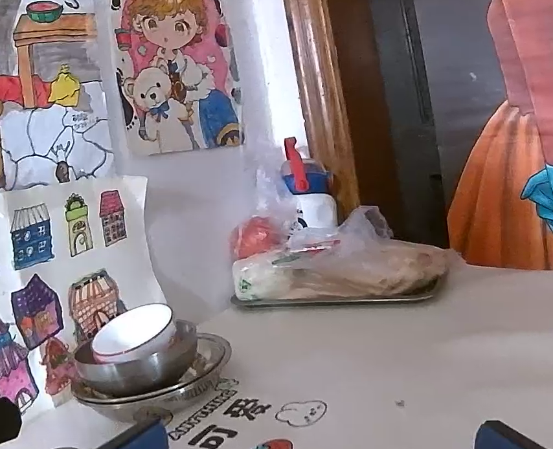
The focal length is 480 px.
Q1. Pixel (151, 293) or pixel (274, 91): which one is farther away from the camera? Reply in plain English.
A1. Looks like pixel (274, 91).

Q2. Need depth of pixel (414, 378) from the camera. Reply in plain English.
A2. I'd estimate 15 in.

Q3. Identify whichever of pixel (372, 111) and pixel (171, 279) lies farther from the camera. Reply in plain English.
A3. Pixel (372, 111) sits farther back.

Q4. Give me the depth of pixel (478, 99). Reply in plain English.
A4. Estimated at 35 in.

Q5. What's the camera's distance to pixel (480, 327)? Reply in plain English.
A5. I'd say 18 in.

